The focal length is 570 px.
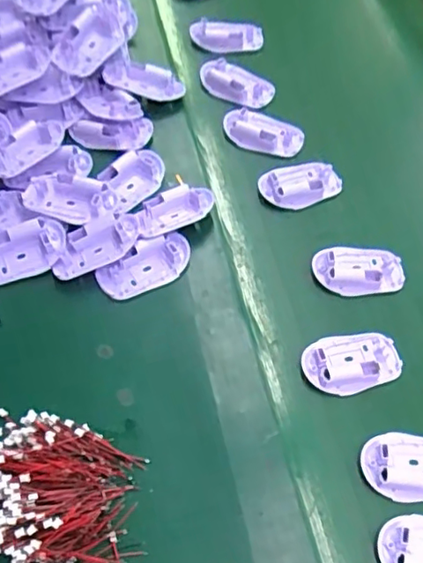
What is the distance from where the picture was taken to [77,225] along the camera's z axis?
60.3cm

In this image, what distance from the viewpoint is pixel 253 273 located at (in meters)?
0.604

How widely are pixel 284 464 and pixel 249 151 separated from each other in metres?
0.383

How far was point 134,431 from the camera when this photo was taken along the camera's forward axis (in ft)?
1.615

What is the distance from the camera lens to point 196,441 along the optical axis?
1.577 feet

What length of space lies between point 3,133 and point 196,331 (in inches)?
12.70

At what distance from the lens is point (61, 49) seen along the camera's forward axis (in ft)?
2.323

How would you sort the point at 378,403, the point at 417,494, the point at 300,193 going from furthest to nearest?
the point at 300,193
the point at 378,403
the point at 417,494

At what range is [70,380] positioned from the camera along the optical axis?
519mm

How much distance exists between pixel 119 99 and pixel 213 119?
11.1 cm

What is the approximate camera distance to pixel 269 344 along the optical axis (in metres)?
0.550

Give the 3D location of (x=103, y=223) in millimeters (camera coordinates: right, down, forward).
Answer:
(-107, -54, 599)

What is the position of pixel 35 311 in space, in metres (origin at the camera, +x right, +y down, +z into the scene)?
(-0.169, 0.032, 0.564)

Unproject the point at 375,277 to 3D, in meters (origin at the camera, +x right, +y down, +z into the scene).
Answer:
(0.169, -0.001, 0.587)

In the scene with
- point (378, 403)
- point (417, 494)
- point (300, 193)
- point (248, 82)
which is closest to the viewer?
point (417, 494)

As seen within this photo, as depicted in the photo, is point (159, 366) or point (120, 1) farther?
point (120, 1)

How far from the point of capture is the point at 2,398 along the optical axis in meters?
0.502

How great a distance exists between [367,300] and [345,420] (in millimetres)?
136

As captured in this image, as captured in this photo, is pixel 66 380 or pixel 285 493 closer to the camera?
pixel 285 493

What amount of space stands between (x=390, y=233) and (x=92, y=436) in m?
0.392

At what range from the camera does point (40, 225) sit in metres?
0.595

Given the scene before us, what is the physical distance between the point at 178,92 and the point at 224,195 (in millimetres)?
150

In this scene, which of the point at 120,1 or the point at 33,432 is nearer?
the point at 33,432
